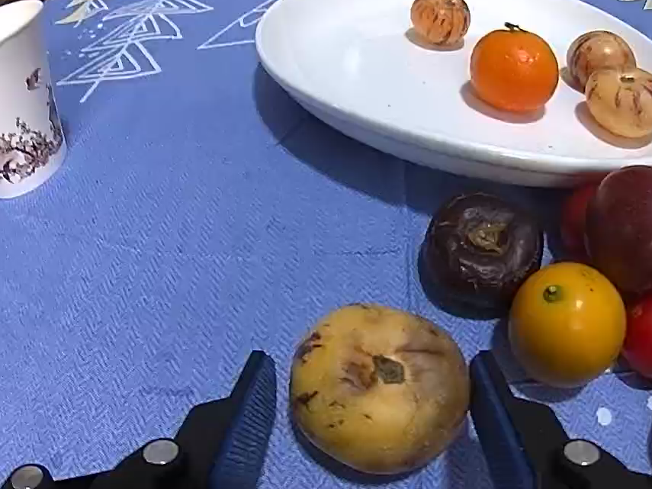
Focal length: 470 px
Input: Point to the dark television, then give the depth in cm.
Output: I can't see the dark television here.
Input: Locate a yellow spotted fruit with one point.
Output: (379, 387)
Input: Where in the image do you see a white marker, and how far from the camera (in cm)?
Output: I don't see the white marker anywhere in the frame.
